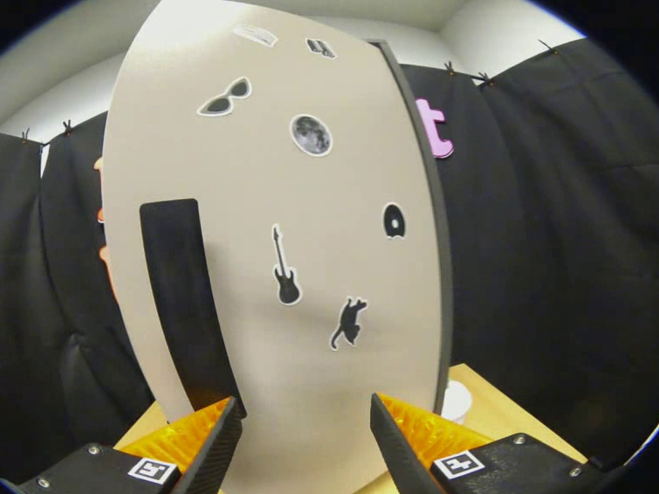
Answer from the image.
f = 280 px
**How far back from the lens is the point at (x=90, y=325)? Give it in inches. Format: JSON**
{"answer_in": 22.8}

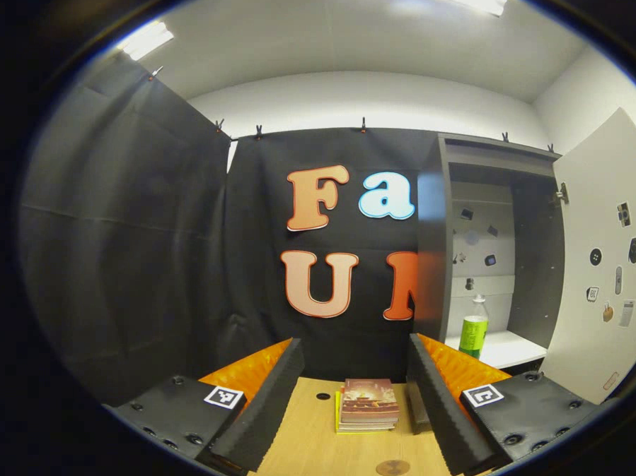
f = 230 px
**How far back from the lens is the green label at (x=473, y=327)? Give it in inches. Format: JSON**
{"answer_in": 16.0}

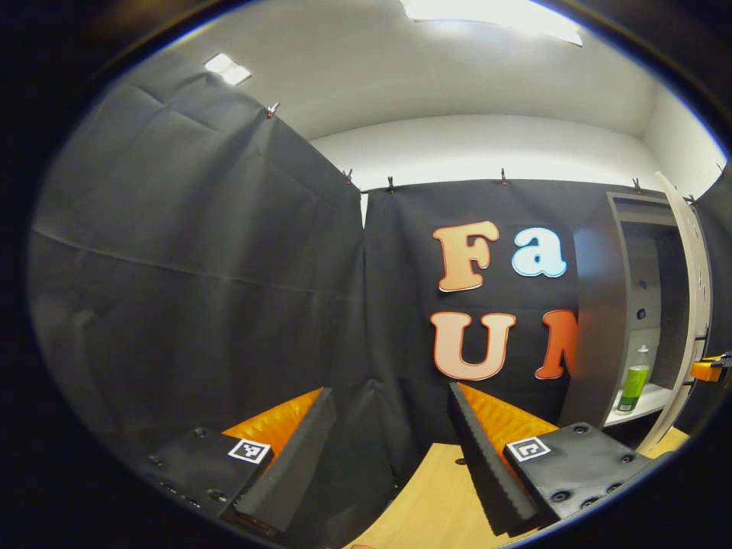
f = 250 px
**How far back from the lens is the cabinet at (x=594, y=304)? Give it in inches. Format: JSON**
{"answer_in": 18.6}

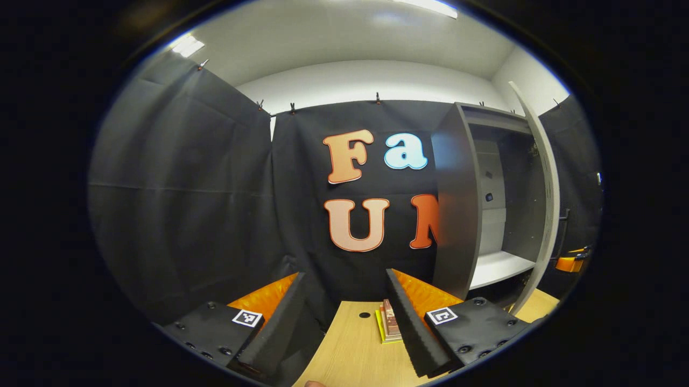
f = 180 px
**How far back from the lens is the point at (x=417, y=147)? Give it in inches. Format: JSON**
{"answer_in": 34.5}

